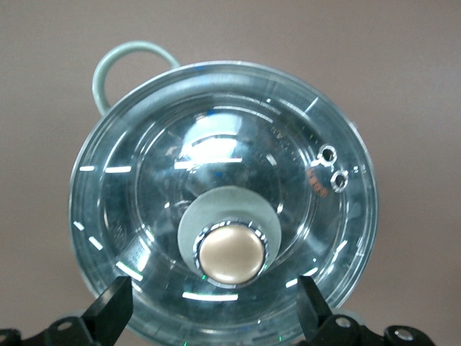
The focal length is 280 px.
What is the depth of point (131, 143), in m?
0.23
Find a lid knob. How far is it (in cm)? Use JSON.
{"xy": [231, 254], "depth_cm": 16.4}
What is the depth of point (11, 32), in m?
0.31
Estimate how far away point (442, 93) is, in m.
0.35
